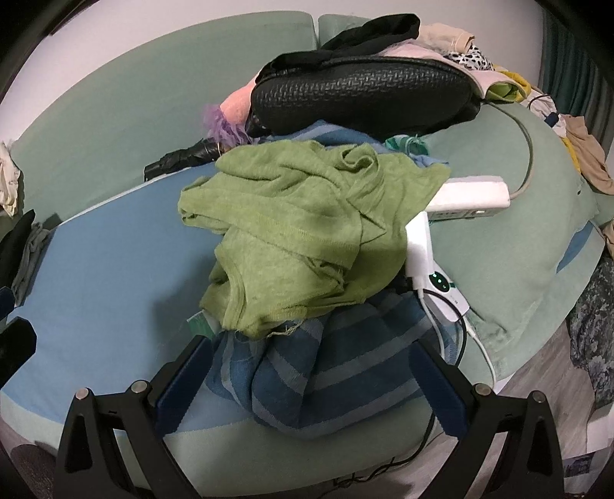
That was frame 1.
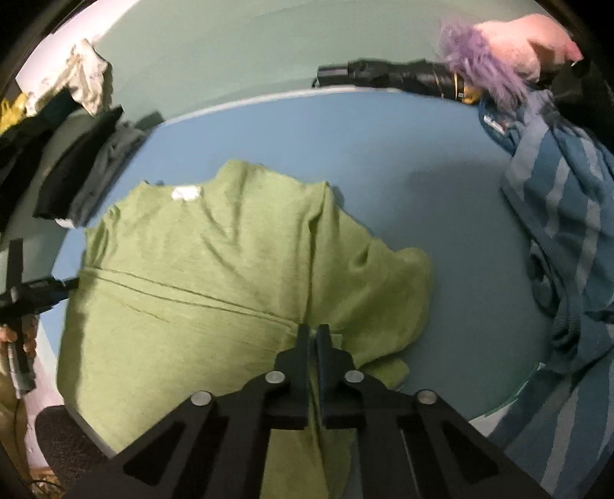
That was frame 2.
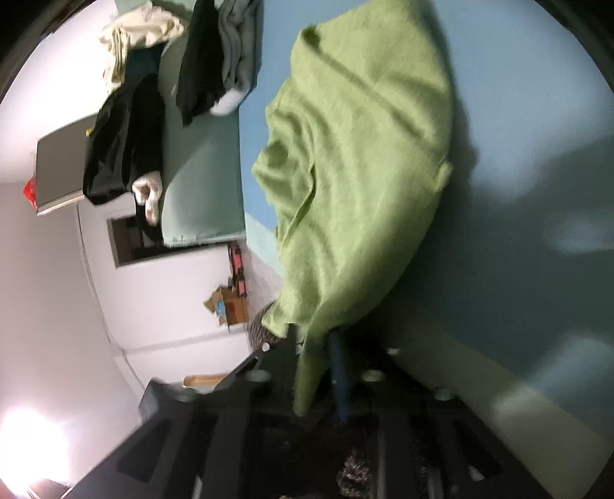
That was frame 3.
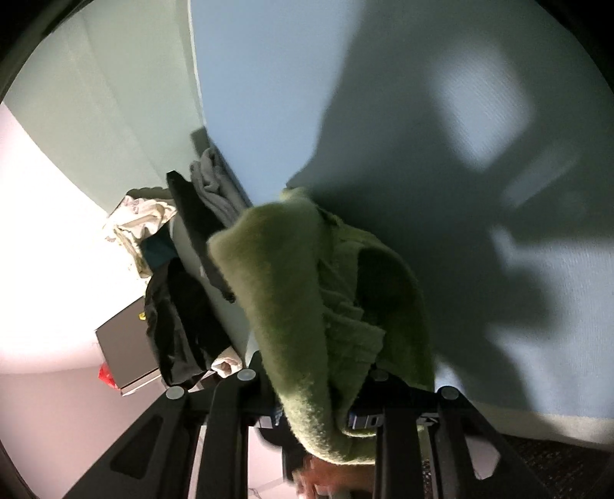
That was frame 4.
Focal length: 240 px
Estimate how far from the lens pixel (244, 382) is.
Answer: Pixel (244, 382) lies at roughly 7.8 cm from the camera.
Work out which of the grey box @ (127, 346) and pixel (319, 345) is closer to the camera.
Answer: Looking at the grey box @ (127, 346) and pixel (319, 345), the camera sits closer to pixel (319, 345).
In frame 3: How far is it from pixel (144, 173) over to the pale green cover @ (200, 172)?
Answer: Straight-line distance, pixel (144, 173) to the pale green cover @ (200, 172): 13.6 cm.
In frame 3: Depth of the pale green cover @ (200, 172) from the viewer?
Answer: The image puts the pale green cover @ (200, 172) at a depth of 47.0 cm.
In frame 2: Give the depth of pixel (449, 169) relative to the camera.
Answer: The estimated depth of pixel (449, 169) from the camera is 20.1 cm.
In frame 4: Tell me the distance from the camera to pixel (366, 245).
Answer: Along the camera's viewing axis, pixel (366, 245) is 9.7 cm out.
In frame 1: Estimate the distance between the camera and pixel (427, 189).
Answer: The image puts pixel (427, 189) at a depth of 15.3 cm.
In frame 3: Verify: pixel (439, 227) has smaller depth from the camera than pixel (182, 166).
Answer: yes
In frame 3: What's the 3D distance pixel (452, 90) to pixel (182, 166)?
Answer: Measured point to point, pixel (452, 90) and pixel (182, 166) are 53.6 cm apart.
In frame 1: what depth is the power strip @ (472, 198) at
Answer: The distance from the camera to the power strip @ (472, 198) is 18.8 cm.
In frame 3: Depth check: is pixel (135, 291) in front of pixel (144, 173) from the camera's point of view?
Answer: no
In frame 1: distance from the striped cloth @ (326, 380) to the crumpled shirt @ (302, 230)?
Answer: The 3D distance between the striped cloth @ (326, 380) and the crumpled shirt @ (302, 230) comes to 11.9 cm.
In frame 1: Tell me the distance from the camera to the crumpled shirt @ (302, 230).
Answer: The crumpled shirt @ (302, 230) lies at roughly 16.5 cm from the camera.
